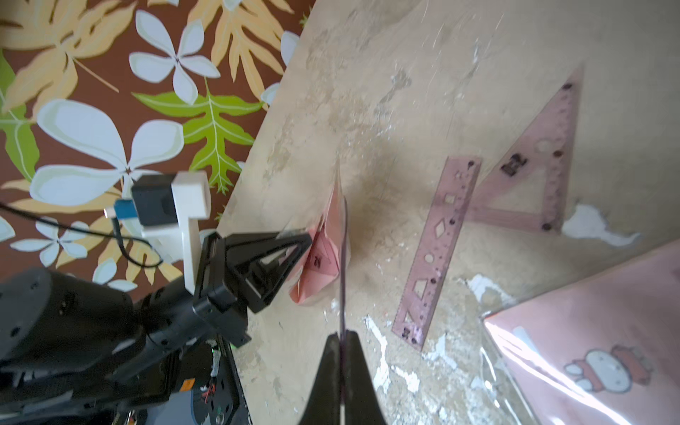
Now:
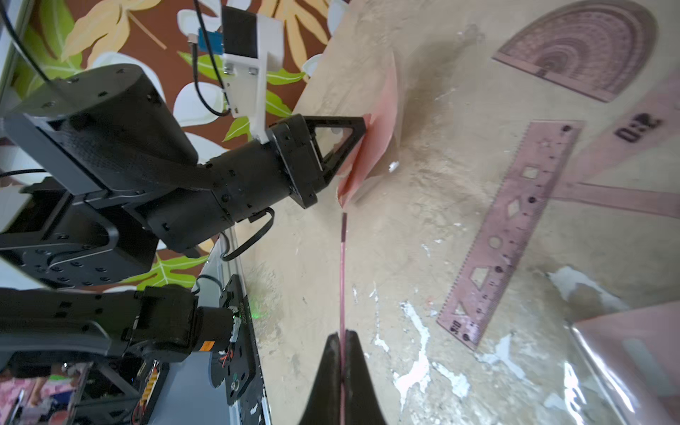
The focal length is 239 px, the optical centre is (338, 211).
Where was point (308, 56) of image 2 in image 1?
[265, 86]
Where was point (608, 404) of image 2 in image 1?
[509, 378]
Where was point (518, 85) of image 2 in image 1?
[437, 125]
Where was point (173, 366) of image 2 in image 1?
[152, 412]
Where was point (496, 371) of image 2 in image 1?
[437, 366]
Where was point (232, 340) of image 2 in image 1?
[213, 374]
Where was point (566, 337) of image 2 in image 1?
[481, 330]
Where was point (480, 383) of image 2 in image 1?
[427, 377]
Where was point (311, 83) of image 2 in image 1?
[270, 112]
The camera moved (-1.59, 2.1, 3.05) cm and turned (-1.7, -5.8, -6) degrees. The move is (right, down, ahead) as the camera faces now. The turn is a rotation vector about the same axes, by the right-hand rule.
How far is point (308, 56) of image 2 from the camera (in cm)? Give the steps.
Same point in image 1: (265, 86)
Lens distortion: small, but non-square pixels can throw off triangulation
Depth: about 55.5 cm
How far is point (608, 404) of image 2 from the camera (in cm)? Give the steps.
Same point in image 1: (509, 378)
Lens distortion: small, but non-square pixels can throw off triangulation
Depth: about 11.7 cm
